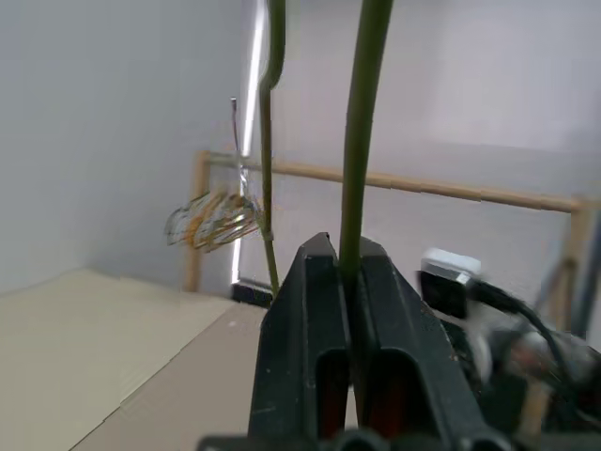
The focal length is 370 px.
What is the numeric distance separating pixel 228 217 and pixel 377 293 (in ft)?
2.31

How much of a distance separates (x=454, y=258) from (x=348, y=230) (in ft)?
0.83

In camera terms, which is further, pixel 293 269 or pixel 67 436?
pixel 67 436

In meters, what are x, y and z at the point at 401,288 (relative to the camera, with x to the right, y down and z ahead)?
(0.019, 0.012, 0.069)

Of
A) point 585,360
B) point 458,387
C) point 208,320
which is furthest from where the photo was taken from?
point 208,320

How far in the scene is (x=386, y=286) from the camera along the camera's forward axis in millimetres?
69

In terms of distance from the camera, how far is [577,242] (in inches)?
29.28

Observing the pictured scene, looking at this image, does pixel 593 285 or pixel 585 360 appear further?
pixel 593 285

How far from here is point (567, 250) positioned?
764mm

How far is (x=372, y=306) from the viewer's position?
66 millimetres

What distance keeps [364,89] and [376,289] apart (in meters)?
0.04

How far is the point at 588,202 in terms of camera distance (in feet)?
2.40

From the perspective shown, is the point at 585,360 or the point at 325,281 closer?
the point at 325,281

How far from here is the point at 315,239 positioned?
0.286 ft

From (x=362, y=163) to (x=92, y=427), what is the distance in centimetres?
45.0

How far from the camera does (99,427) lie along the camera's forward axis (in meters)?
0.39

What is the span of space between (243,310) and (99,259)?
13.81 inches

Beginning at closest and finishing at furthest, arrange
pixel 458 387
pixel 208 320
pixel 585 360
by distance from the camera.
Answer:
1. pixel 458 387
2. pixel 585 360
3. pixel 208 320

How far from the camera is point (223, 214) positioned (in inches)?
29.57

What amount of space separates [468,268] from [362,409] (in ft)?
0.82

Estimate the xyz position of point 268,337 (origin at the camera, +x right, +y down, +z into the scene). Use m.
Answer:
(-0.005, 0.019, 0.065)

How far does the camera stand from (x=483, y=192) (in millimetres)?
783

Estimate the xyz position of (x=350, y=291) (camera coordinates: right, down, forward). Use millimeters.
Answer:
(10, 13, 74)
